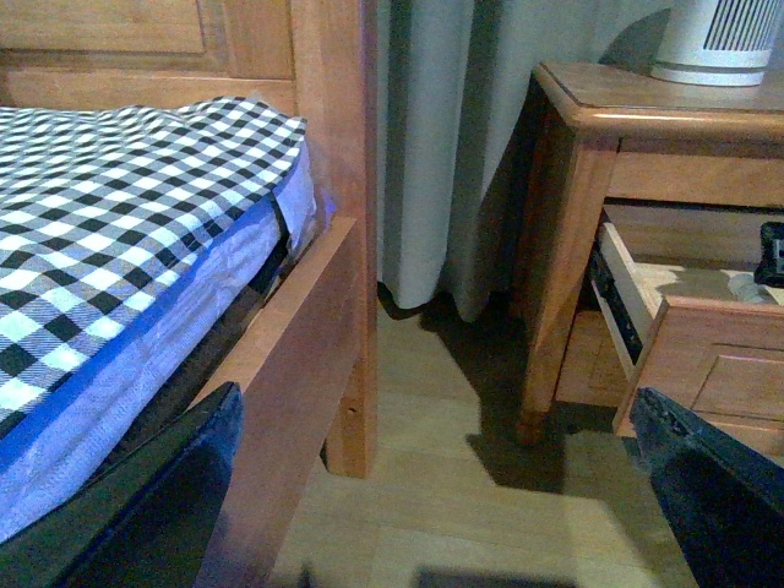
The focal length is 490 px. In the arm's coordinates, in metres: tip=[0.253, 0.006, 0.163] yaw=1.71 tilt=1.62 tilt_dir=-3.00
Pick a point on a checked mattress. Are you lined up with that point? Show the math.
Checked mattress: at (112, 221)
Where the gripper would land if lowered straight down: below the image
Offset right in the image ≈ -0.142 m
Offset up in the image ≈ 0.144 m
Image right, in the arm's axes = (cos(yaw), sin(yaw)) = (cos(1.71), sin(1.71)) = (-0.139, 0.990)
Image up, in the arm's axes = (-sin(yaw), cos(yaw)) = (-0.990, -0.139)
Move = offset right · image right + offset up · image up = -0.142 · (-0.139, 0.990) + 0.144 · (-0.990, -0.139) = (-0.123, -0.161) m
Target = tip + move = (0.253, 0.006) + (-0.123, -0.161) = (0.130, -0.155) m
Distance to move = √((-0.123)² + (-0.161)²) = 0.203 m
Lined up (within 0.02 m)? 0.203 ≥ 0.02, so no
